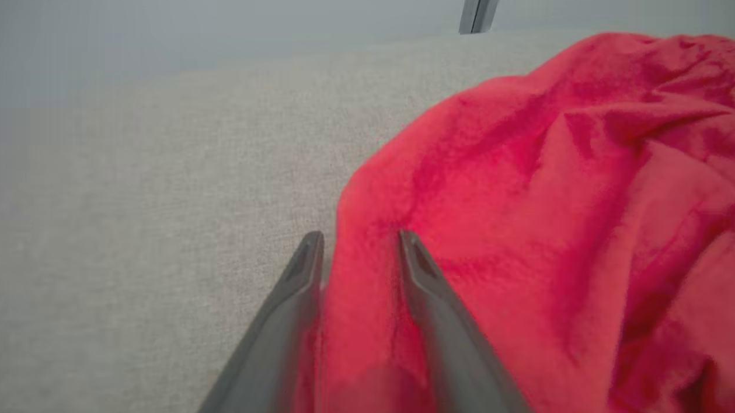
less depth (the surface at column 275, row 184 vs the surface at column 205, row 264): the surface at column 205, row 264
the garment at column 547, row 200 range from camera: 124 millimeters
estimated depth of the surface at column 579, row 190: 130 millimeters
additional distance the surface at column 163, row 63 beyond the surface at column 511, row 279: 359 millimeters
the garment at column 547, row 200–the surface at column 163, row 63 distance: 583 millimeters
